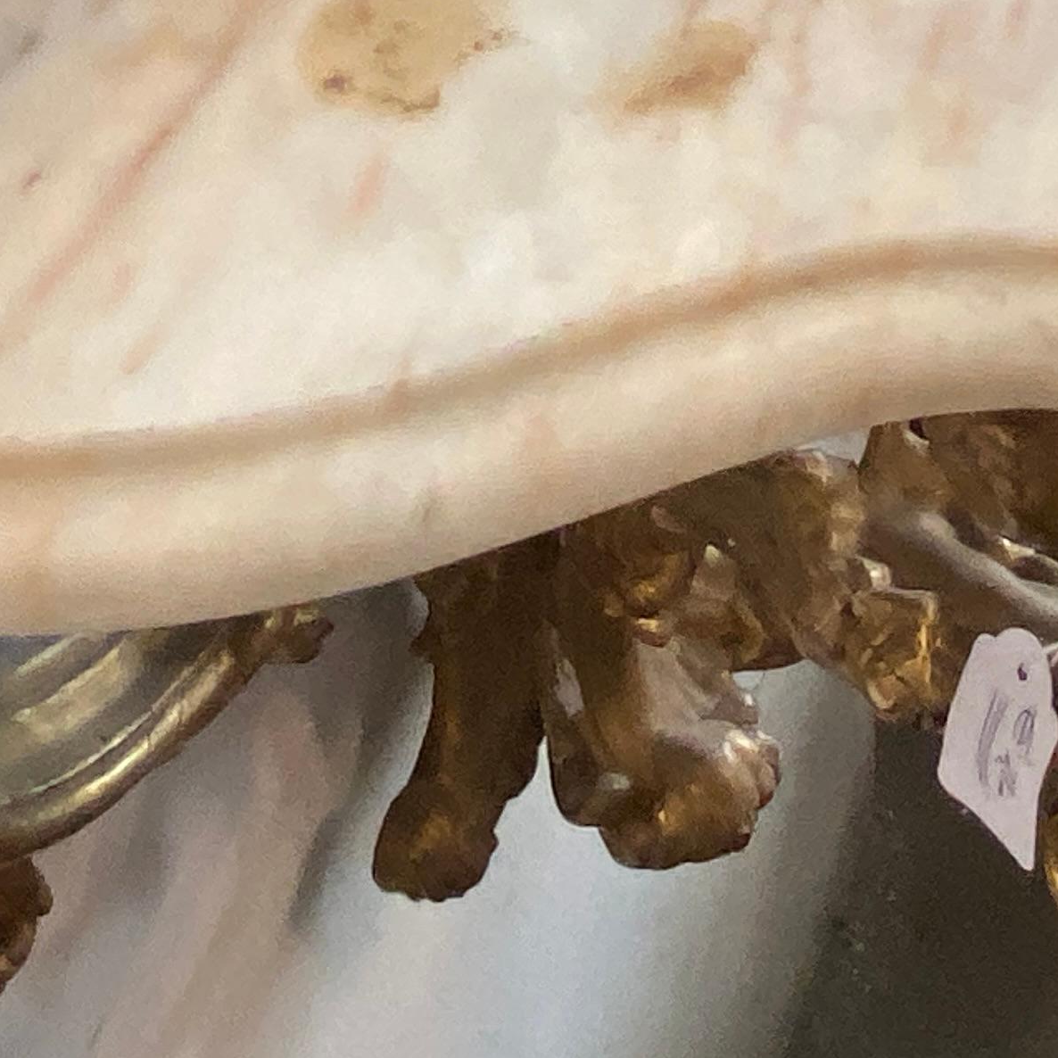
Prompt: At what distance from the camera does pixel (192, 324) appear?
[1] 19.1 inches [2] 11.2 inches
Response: 1

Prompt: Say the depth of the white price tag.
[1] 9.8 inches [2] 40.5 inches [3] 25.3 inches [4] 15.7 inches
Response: 3

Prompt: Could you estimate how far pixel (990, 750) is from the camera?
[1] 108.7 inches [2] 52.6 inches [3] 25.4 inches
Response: 3

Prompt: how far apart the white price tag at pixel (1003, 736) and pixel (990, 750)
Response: 0.2 inches

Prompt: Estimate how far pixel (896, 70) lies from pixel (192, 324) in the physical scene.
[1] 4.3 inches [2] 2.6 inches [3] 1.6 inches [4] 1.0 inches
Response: 1

